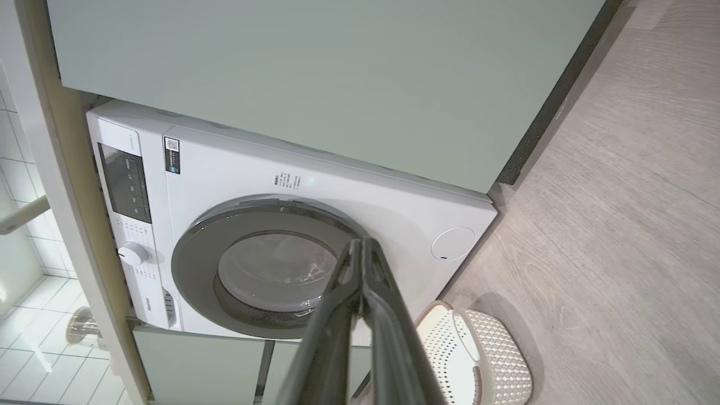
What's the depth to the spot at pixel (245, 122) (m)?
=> about 0.475 m
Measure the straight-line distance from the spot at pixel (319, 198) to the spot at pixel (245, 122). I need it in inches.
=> about 7.7 in
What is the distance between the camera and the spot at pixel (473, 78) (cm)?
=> about 47.8 cm
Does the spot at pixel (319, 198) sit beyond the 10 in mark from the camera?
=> yes
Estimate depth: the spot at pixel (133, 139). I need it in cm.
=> about 47.1 cm
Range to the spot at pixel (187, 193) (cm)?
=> about 52.9 cm
